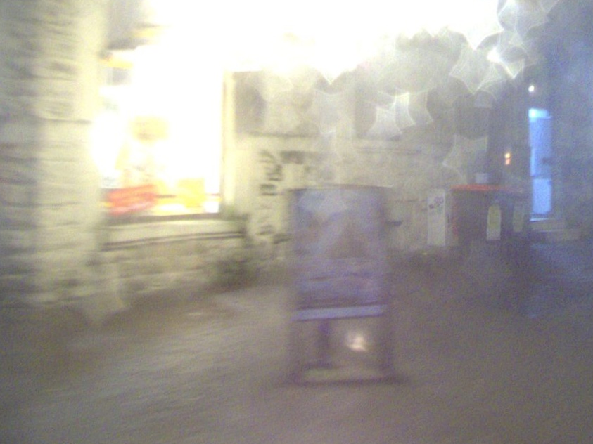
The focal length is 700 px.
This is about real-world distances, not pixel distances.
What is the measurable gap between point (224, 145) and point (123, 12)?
2071mm

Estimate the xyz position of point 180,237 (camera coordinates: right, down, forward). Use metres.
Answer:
(-1.21, 0.15, 7.42)

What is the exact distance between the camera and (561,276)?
8472 millimetres

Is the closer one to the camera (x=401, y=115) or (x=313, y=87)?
(x=313, y=87)

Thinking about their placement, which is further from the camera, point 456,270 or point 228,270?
point 456,270

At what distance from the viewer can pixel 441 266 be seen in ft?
29.8

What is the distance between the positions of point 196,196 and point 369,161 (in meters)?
2.82

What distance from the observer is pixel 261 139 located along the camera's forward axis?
8.29 m

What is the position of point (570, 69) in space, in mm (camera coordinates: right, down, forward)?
(5284, -2832, 13039)

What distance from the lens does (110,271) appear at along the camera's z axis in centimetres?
685

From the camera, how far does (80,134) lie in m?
6.54

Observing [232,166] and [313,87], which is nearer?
[232,166]

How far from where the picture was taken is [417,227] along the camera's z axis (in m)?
10.5

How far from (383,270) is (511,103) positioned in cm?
507

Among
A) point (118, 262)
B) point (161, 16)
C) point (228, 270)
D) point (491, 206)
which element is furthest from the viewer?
point (491, 206)

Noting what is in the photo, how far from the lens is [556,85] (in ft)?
43.0

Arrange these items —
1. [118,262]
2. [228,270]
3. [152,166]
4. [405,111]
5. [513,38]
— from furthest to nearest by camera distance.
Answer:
[513,38]
[405,111]
[228,270]
[152,166]
[118,262]

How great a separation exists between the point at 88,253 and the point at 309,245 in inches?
110

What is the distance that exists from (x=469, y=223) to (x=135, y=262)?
5033mm

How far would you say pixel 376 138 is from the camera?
9.71 meters

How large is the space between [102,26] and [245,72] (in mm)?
1913

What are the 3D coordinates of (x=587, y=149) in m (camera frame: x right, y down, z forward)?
(5.73, -1.36, 13.42)

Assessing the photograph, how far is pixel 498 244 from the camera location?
9.94 metres
